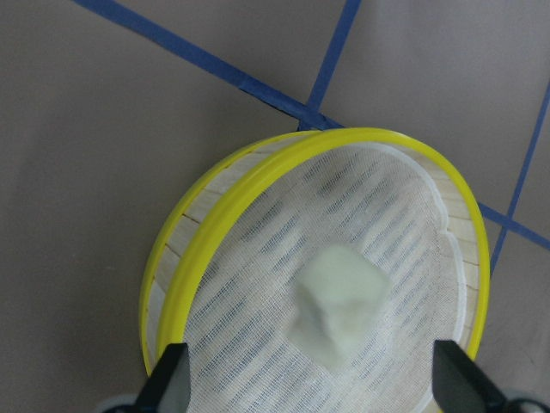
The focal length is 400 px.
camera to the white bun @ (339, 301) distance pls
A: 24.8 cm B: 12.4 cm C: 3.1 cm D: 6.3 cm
A
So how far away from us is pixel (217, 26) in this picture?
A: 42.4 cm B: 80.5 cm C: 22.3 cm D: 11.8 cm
C
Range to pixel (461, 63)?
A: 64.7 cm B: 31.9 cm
B
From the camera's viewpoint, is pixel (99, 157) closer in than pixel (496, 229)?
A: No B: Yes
B
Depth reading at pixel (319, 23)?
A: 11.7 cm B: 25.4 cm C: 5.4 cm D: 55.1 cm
B
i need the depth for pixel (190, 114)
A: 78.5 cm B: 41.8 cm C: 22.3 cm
C
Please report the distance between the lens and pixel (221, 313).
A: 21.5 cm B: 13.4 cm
A
